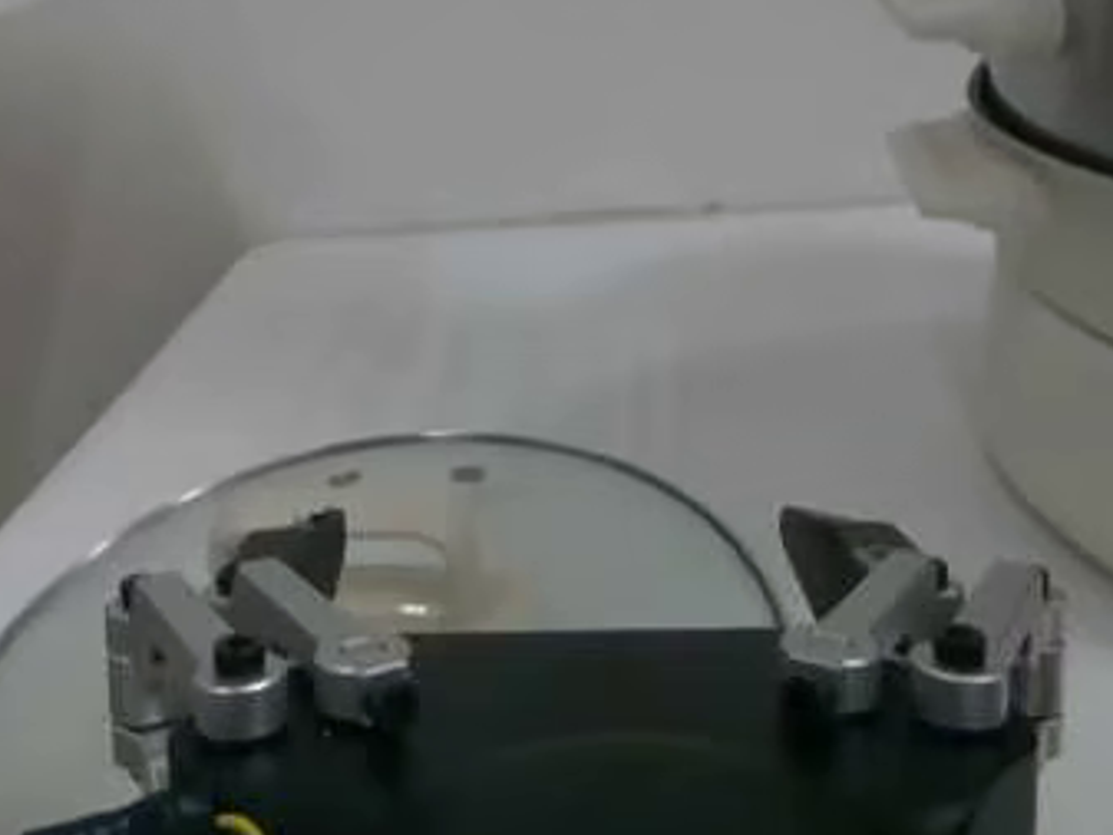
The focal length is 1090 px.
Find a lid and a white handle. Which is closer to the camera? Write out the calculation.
Lid: pixel (516, 536), depth ~ 42.3 cm
White handle: pixel (979, 4), depth ~ 33.4 cm
Compare the depths: 33.4 < 42.3
Closer to the camera: white handle
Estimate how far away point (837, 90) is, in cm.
68.0
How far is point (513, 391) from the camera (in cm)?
53.7
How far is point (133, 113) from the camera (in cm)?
74.3
